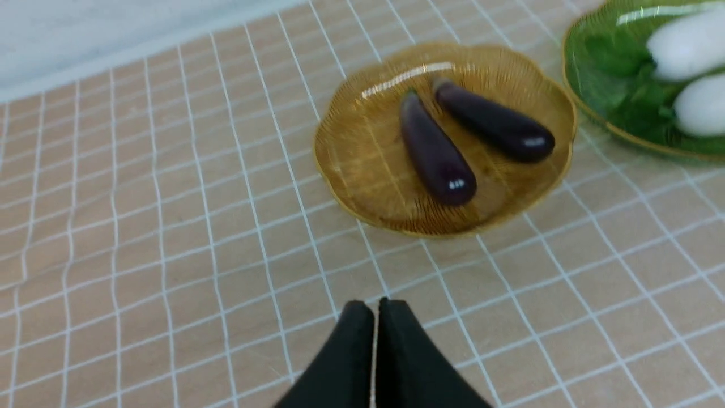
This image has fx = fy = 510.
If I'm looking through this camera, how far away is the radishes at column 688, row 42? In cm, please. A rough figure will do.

48cm

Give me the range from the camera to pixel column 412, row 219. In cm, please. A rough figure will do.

48cm

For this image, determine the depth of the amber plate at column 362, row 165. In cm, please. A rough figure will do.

53cm

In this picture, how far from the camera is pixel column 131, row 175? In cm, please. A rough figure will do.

58cm

